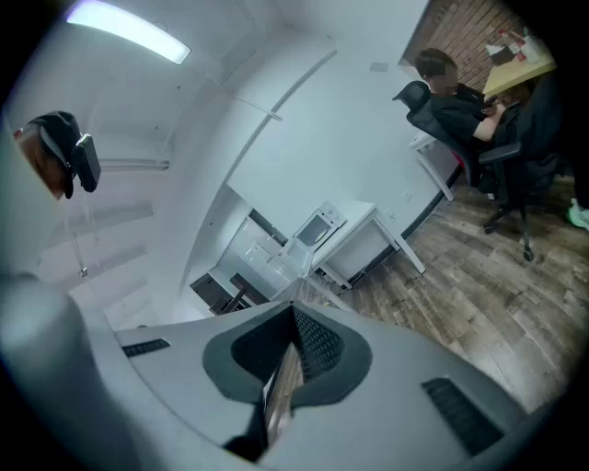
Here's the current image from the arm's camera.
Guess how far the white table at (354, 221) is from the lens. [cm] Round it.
It's roughly 100 cm from the lens.
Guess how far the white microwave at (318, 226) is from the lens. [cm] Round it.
It's roughly 126 cm from the lens.
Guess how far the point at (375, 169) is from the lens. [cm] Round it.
It's roughly 132 cm from the lens.
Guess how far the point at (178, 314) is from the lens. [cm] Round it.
It's roughly 360 cm from the lens.
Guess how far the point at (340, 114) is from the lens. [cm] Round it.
It's roughly 121 cm from the lens.
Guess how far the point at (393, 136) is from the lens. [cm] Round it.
It's roughly 115 cm from the lens.
